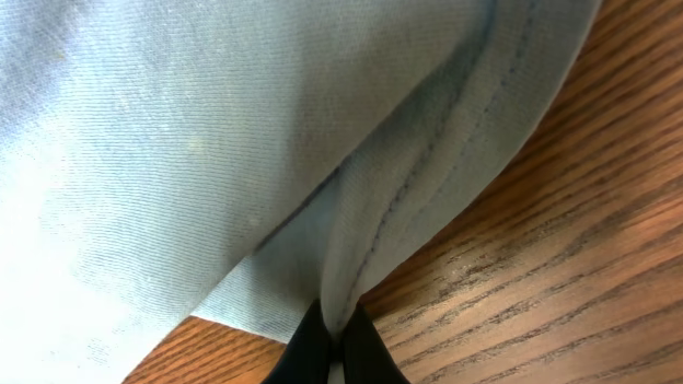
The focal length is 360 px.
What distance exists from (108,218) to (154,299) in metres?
0.027

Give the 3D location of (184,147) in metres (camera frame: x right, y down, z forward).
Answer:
(-0.037, -0.011, 0.083)

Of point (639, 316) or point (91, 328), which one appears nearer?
point (639, 316)

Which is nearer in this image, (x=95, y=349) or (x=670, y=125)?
(x=670, y=125)

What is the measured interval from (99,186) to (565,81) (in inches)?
4.32

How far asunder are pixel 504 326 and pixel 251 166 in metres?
0.074

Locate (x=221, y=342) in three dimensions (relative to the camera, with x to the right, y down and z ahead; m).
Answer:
(-0.037, 0.047, 0.109)

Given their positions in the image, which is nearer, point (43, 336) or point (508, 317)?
point (508, 317)

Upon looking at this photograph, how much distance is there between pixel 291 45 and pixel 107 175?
5.9cm

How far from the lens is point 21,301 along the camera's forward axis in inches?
4.34

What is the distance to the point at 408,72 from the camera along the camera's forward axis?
70mm

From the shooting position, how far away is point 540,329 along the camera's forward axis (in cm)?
8.9

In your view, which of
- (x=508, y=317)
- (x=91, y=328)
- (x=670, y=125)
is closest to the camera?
(x=670, y=125)

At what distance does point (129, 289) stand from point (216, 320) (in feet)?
0.087

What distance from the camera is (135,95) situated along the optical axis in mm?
81

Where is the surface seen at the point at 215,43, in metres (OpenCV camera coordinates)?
(-0.026, -0.031, 0.073)

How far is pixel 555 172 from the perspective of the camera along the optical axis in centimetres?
7.3

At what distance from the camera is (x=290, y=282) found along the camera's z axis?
0.304ft

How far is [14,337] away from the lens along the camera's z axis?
4.57 inches

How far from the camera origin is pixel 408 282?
0.089 m

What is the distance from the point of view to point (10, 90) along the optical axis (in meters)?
0.083

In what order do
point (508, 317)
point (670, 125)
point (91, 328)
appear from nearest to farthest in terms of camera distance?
point (670, 125), point (508, 317), point (91, 328)

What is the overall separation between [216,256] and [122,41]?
5.5 centimetres
